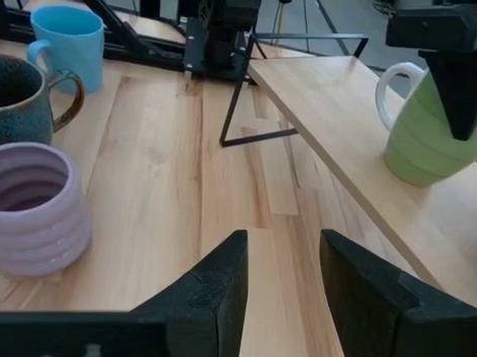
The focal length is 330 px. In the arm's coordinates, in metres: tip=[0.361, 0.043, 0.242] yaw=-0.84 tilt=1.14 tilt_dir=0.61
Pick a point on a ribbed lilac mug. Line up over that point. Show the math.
Ribbed lilac mug: pixel (17, 194)
Going straight down, the gripper lands: below the picture
Error right in the picture ≈ -0.197 m
Error up in the picture ≈ 0.149 m
Picture right, in the arm's axes = (cos(yaw), sin(yaw)) = (cos(-0.84), sin(-0.84)) = (0.667, -0.745)
Picture up, in the arm's axes = (-sin(yaw), cos(yaw)) = (0.745, 0.667)
Move = error right · picture right + error up · picture up = -0.197 · (0.667, -0.745) + 0.149 · (0.745, 0.667) = (-0.020, 0.246) m
Goal = tip + move = (0.361, 0.043) + (-0.020, 0.246) = (0.341, 0.289) m
Length of the move = √((-0.020)² + 0.246²) = 0.247 m
Lined up before the move (within 0.02 m)? 0.247 ≥ 0.02, so no
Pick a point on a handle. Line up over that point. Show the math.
Handle: pixel (405, 67)
Going straight down, the gripper lands: below the picture
Error right in the picture ≈ 0.143 m
Error up in the picture ≈ 0.242 m
Picture right, in the arm's axes = (cos(yaw), sin(yaw)) = (cos(-0.84), sin(-0.84)) = (0.667, -0.745)
Picture up, in the arm's axes = (-sin(yaw), cos(yaw)) = (0.745, 0.667)
Move = error right · picture right + error up · picture up = 0.143 · (0.667, -0.745) + 0.242 · (0.745, 0.667) = (0.276, 0.055) m
Goal = tip + move = (0.361, 0.043) + (0.276, 0.055) = (0.637, 0.098) m
Length of the move = √(0.276² + 0.055²) = 0.281 m
Lined up before the move (within 0.02 m)? 0.281 ≥ 0.02, so no
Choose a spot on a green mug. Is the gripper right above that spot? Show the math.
Green mug: pixel (427, 156)
Going straight down, the gripper lands: below the picture
Error right in the picture ≈ 0.171 m
Error up in the picture ≈ 0.170 m
Picture right, in the arm's axes = (cos(yaw), sin(yaw)) = (cos(-0.84), sin(-0.84)) = (0.667, -0.745)
Picture up, in the arm's axes = (-sin(yaw), cos(yaw)) = (0.745, 0.667)
Move = error right · picture right + error up · picture up = 0.171 · (0.667, -0.745) + 0.170 · (0.745, 0.667) = (0.241, -0.014) m
Goal = tip + move = (0.361, 0.043) + (0.241, -0.014) = (0.602, 0.029) m
Length of the move = √(0.241² + (-0.014)²) = 0.241 m
Lined up (within 0.02 m)? 0.241 ≥ 0.02, so no
